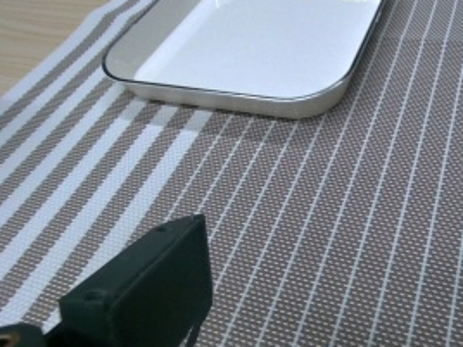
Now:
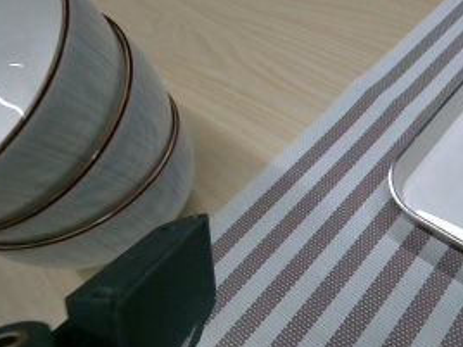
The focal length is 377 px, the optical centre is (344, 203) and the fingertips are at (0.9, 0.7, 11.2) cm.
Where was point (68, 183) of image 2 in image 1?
out of view
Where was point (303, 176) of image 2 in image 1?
[35, 99]
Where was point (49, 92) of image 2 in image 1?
out of view
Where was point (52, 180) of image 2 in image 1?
out of view
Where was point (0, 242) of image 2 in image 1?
out of view
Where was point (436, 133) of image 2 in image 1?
[164, 24]
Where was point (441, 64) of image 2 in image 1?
out of view
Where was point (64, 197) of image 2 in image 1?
out of view
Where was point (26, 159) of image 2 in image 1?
out of view
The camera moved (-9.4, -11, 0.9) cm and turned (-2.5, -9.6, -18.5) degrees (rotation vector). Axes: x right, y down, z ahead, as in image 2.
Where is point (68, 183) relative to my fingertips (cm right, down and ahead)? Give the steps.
In image 1: out of view, so can't triangulate
Depth by eye ≈ 14.4 cm
Right of the camera ≈ -10.7 cm
Down from the camera ≈ -0.7 cm
Offset = (right, down, depth) - fingertips = (-10.7, -0.7, 14.4) - (0.9, 0.7, 11.2) = (-11.6, -1.4, 3.2) cm
Between the fingers? no
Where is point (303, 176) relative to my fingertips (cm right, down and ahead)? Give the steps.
In image 1: (35, 99)
Lens distortion: small
Without the rotation = (35, 99) rotated by (2.5, 9.6, 18.5) degrees = (169, 17)
Disparity in y = 17 - 176 = -159 px
Pixels from centre = 17 - 203 = -186 px
Depth = (focal length * move down - pixels from centre * move ahead) / disparity = (377 * (-11) - (-186) * 0.9) / (-159) = (-4147 - (-167.4)) / (-159) = -3979.6 / (-159) = 25.0 cm
Right of the camera = (x - centre x) * depth / focal length = (303 - 344) * 25.0 / 377 = -2.7 cm
Down from the camera = (y - centre y) * depth / focal length = (176 - 203) * 25.0 / 377 = -1.8 cm
Offset = (right, down, depth) - fingertips = (-2.7, -1.8, 25.0) - (0.9, 0.7, 11.2) = (-3.6, -2.5, 13.8) cm
Between the fingers? no
